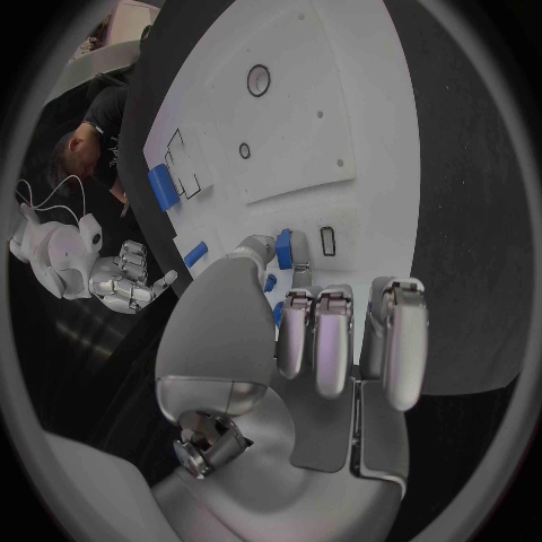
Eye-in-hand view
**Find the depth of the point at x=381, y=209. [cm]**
The depth is 9.9 cm.

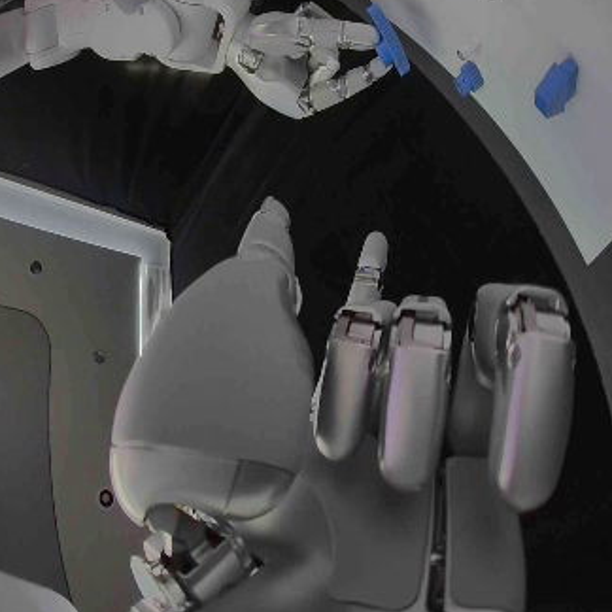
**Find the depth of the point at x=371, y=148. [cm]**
The depth is 47.7 cm.

